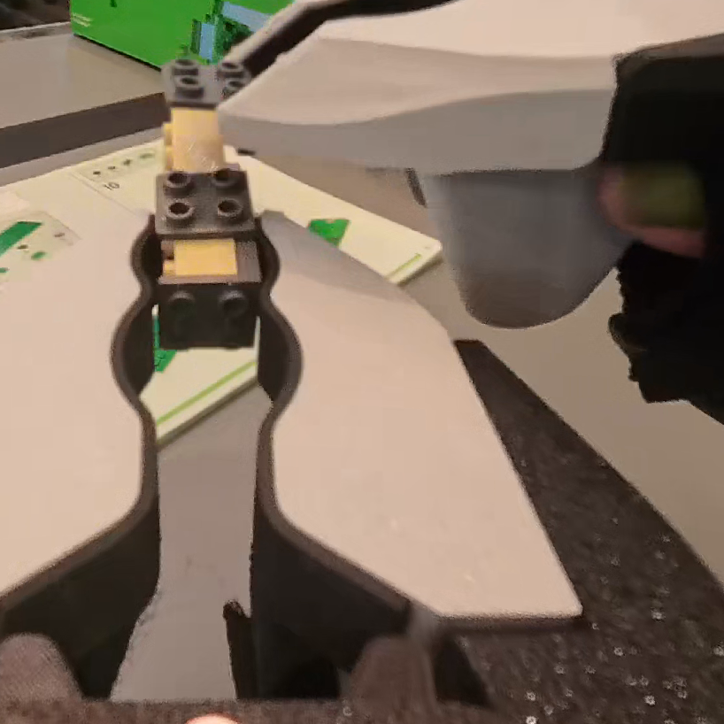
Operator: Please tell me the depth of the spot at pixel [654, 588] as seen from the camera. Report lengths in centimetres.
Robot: 7.6 centimetres
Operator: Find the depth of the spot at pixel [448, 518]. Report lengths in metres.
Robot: 0.078 metres
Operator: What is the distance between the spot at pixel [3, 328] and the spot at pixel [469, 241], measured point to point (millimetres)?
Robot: 73 millimetres
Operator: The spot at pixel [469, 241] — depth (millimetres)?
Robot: 120 millimetres
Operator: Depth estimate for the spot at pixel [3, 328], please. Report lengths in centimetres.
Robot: 8.8 centimetres
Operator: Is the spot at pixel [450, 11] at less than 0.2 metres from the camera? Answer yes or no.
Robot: yes
